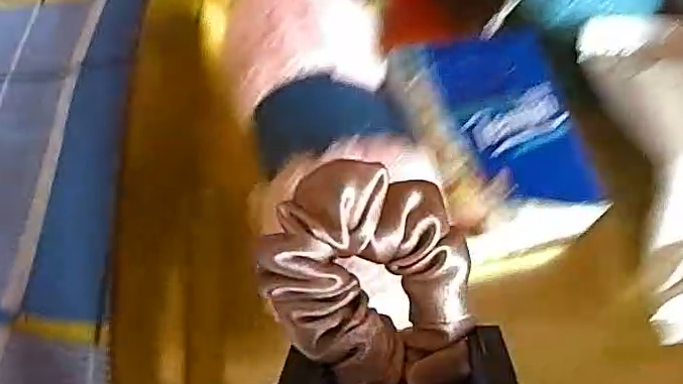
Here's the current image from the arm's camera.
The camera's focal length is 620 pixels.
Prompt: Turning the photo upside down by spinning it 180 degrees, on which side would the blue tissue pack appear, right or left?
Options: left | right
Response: left

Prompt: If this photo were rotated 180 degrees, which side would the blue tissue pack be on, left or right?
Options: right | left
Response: left

